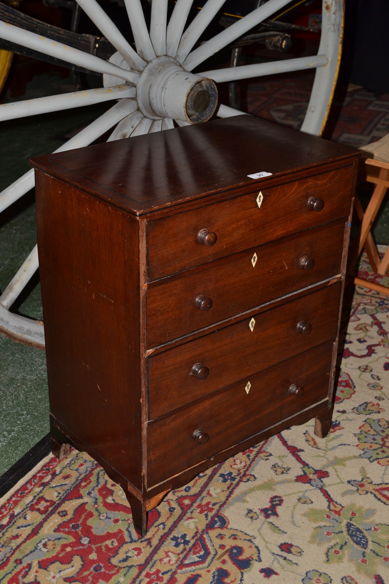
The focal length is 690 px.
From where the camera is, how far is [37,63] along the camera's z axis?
558 centimetres

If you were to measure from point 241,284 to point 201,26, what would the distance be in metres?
0.98

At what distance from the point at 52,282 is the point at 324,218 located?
789 millimetres

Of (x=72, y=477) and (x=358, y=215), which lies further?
(x=358, y=215)

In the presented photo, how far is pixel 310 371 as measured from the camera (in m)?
2.20

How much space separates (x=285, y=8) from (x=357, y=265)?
1.24m

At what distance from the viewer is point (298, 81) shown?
20.5 feet

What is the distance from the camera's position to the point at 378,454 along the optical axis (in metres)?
2.31

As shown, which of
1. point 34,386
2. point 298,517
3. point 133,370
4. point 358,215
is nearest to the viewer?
point 133,370

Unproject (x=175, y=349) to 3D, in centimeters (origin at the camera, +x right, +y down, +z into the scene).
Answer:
(-5, 14, 176)

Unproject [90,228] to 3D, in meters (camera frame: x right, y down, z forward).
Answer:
(-0.26, -0.16, 1.71)

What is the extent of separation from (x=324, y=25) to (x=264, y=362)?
4.54 ft

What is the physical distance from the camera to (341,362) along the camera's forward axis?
2.77 m

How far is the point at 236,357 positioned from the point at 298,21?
6225 mm

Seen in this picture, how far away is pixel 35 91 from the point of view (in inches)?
216

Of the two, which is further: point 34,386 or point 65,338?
point 34,386

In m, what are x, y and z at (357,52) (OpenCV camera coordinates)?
(1.41, -2.08, 6.02)

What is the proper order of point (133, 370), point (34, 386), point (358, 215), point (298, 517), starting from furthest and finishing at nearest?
point (358, 215)
point (34, 386)
point (298, 517)
point (133, 370)

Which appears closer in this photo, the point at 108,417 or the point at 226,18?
the point at 108,417

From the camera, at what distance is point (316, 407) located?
89.7 inches

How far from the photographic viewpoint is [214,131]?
2100mm

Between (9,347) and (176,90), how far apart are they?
4.13 ft

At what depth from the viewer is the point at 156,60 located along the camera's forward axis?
2250 millimetres
